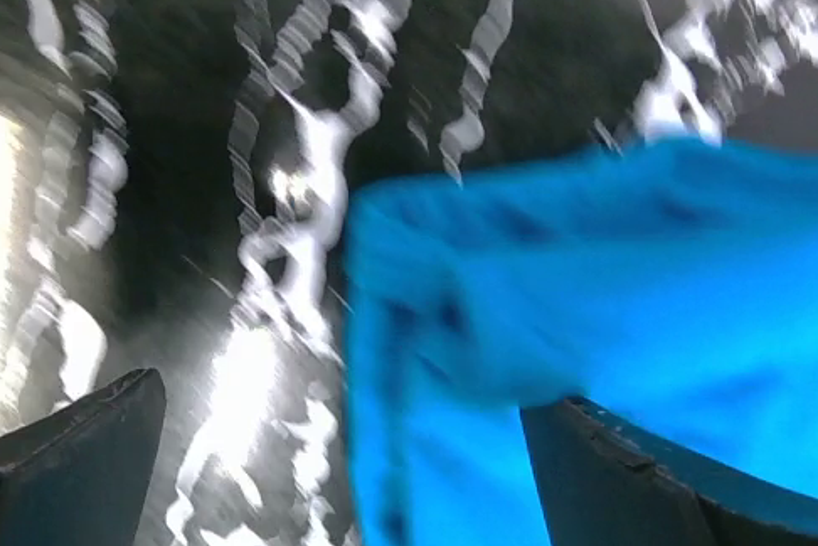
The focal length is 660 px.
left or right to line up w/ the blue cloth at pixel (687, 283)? right
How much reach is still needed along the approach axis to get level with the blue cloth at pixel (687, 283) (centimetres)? ~3.5 cm
